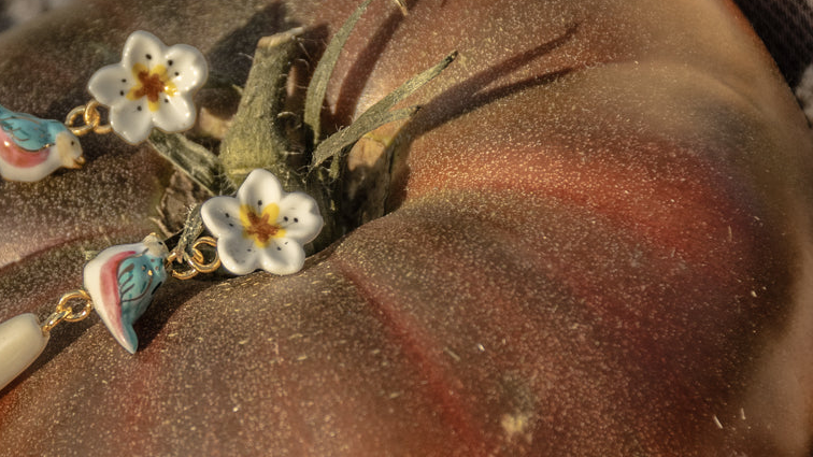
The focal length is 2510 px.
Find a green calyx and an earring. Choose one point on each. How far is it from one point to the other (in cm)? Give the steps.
Green calyx: pixel (299, 122), depth ≈ 29.0 cm
Earring: pixel (24, 337), depth ≈ 27.3 cm
Gap in the image plane ≈ 3.9 cm
Depth gap = 29.0 − 27.3 = 1.7 cm
Straight-line distance = √(gap in the image plane² + depth gap²) = √(3.9² + 1.7²) = 4.3 cm
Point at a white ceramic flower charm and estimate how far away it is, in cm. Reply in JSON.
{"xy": [150, 86], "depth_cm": 28.5}
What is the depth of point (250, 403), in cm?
26.2
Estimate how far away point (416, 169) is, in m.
0.287
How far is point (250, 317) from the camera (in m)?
0.269
